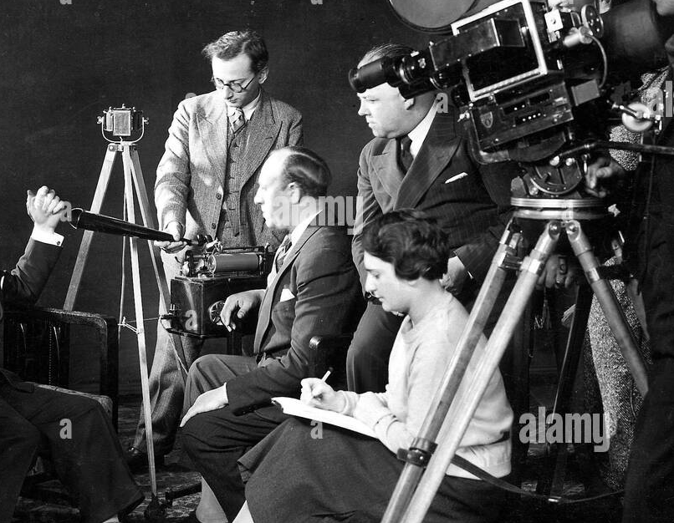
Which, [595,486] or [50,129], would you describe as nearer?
[595,486]

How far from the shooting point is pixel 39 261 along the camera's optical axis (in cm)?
375

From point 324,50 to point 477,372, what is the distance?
3269 millimetres

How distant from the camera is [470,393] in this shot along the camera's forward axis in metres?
2.43

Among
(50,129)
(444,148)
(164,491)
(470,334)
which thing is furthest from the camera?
(50,129)

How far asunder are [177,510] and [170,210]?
1315 mm

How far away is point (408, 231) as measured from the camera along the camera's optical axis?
2836mm

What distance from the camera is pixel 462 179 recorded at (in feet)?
10.8

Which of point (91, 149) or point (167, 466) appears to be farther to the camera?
point (91, 149)

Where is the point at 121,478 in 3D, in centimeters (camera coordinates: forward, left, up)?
(331, 69, -69)

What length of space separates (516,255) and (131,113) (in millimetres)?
2093

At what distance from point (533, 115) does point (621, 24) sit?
0.29 metres

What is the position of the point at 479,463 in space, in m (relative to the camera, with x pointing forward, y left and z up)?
(2.80, -0.38, -0.54)

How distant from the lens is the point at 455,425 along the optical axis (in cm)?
242

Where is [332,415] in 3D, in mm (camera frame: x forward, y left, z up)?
(2831, 13, -421)

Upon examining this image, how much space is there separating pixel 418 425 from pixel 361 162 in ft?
3.74

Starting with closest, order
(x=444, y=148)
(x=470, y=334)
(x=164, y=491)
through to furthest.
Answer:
(x=470, y=334)
(x=444, y=148)
(x=164, y=491)

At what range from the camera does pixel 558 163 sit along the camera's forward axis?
2.46 metres

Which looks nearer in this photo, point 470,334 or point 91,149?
point 470,334

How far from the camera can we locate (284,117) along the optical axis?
439 cm

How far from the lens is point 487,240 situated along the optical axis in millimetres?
3237

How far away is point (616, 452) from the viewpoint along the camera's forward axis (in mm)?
3696

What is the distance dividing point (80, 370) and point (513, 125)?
3.51 m
